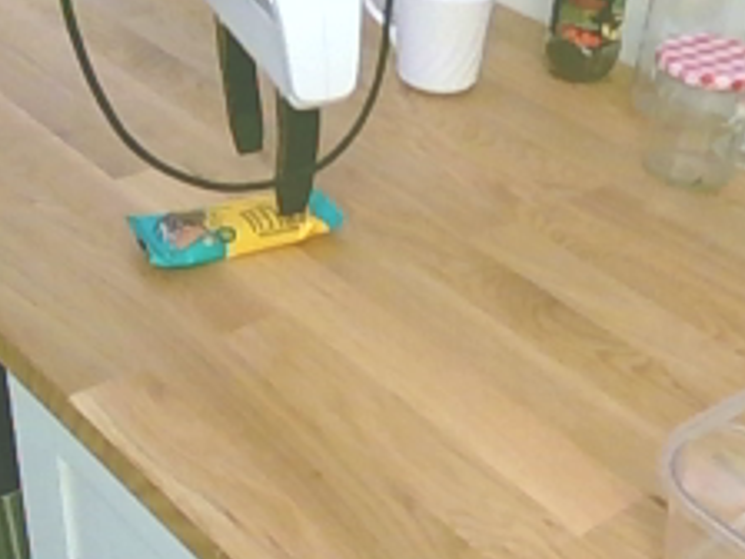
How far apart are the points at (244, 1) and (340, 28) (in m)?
0.08
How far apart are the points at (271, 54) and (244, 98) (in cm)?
12.8
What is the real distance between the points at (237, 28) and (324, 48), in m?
0.10
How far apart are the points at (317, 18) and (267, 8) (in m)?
0.05
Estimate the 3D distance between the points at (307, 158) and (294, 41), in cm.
10.7
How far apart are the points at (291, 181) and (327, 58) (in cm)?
11.0
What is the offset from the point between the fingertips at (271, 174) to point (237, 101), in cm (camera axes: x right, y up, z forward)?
-2.2, 4.8, 0.4
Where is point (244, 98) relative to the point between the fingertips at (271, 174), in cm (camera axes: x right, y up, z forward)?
-1.8, 5.1, 0.4
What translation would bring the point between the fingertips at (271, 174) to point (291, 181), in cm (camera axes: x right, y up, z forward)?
1.9, -1.3, -5.1
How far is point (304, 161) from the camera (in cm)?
79.1
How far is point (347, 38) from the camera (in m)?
0.70
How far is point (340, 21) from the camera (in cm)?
69.8
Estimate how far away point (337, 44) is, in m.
0.70
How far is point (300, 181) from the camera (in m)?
0.80
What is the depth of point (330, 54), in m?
0.70
